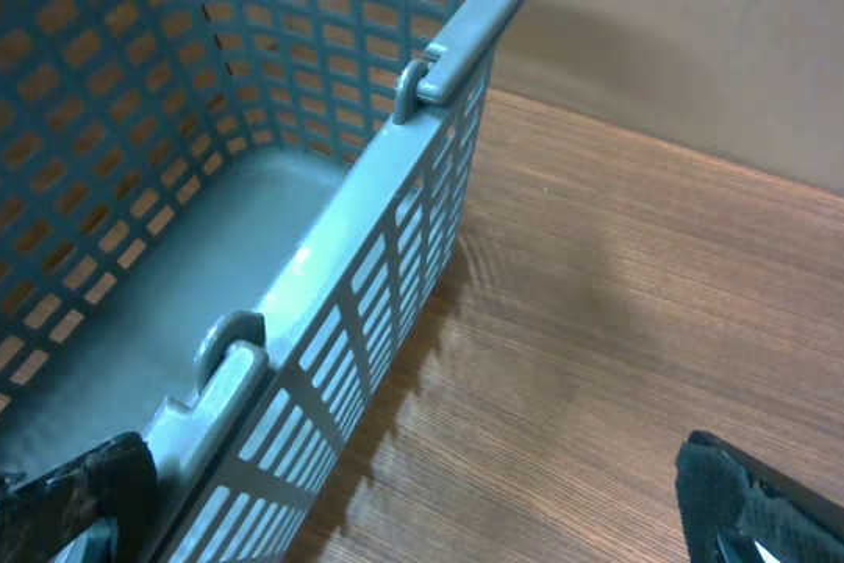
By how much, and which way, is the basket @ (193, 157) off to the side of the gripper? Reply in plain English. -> I'd say 194mm left.
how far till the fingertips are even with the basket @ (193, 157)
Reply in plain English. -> Something like 365mm.
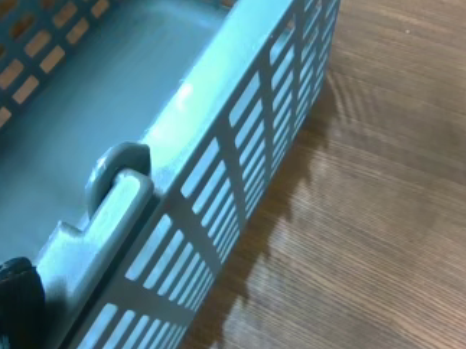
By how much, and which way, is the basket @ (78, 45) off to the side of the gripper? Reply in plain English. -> I'd say 207mm left.
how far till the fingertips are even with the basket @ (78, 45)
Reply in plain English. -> Something like 375mm.
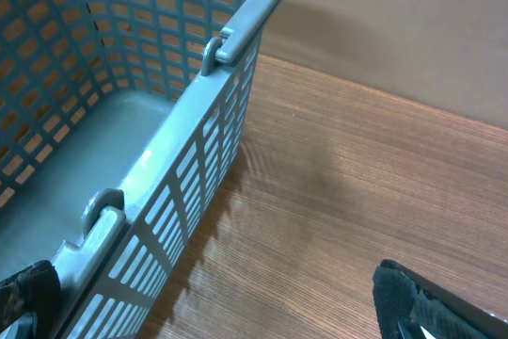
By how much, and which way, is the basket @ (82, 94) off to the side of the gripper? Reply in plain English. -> I'd say 195mm left.
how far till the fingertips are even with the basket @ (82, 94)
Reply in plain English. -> Something like 368mm.
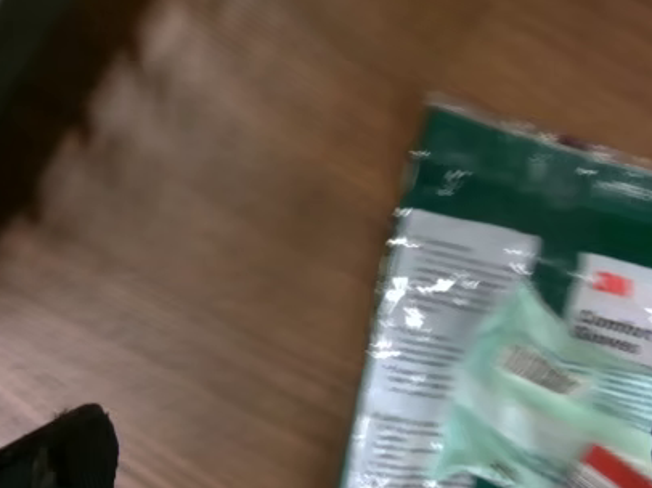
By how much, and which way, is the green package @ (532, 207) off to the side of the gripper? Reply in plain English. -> I'd say 60mm right.
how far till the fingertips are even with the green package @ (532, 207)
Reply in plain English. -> Something like 131mm.
